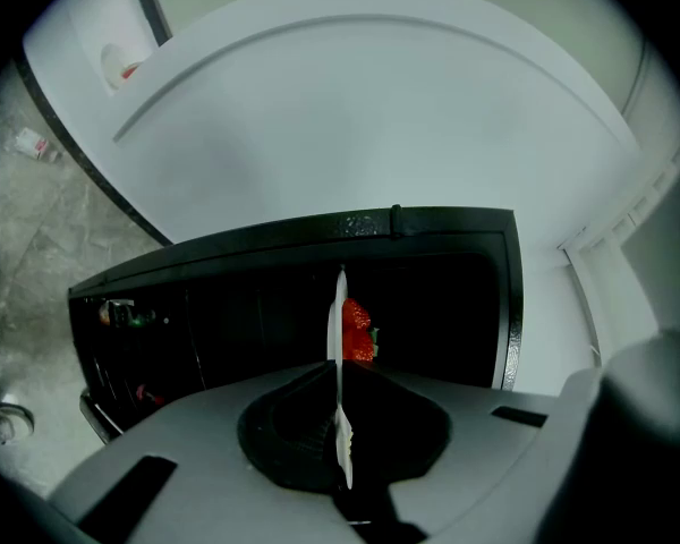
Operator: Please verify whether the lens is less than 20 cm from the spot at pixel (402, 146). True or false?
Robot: False.
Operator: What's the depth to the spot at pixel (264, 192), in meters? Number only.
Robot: 0.438
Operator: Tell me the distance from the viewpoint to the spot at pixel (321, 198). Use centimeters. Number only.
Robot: 44.6
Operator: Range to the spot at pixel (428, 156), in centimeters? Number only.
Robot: 39.3
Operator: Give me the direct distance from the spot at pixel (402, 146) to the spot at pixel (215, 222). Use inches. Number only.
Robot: 23.6
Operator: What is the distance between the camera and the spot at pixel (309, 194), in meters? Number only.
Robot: 0.440
